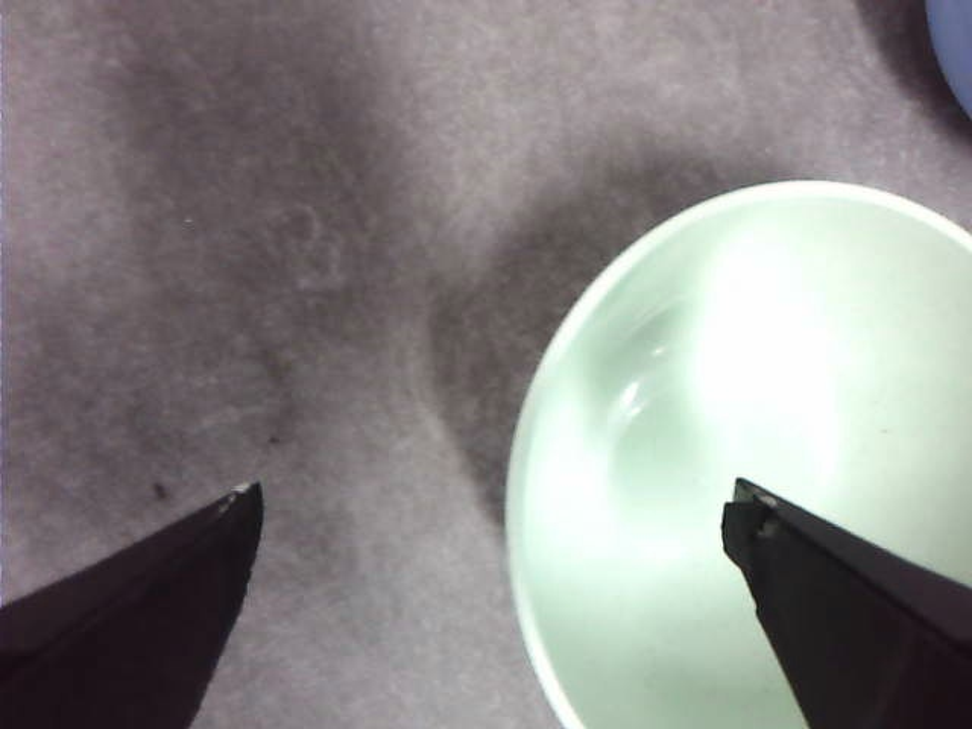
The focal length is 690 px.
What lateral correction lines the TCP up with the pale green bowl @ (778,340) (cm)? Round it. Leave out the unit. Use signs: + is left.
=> -8
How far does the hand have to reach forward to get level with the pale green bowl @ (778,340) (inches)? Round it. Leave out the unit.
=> 3
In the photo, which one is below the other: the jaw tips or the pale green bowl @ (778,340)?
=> the jaw tips
